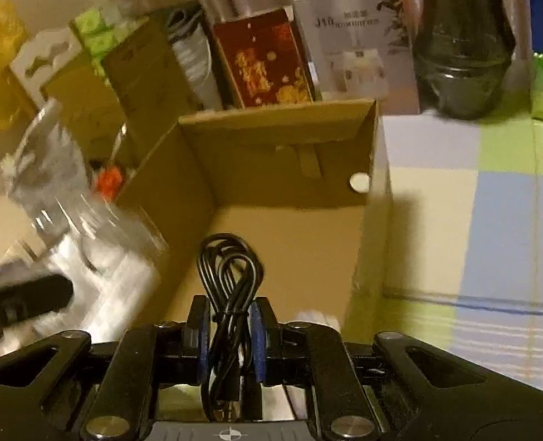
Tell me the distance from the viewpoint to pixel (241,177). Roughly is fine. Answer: 46 cm
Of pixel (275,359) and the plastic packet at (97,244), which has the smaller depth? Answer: Pixel (275,359)
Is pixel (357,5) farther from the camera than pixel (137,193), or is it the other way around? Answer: Pixel (357,5)
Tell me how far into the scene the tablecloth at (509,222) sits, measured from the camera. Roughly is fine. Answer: 37 cm
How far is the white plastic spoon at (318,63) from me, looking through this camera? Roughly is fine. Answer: Not found
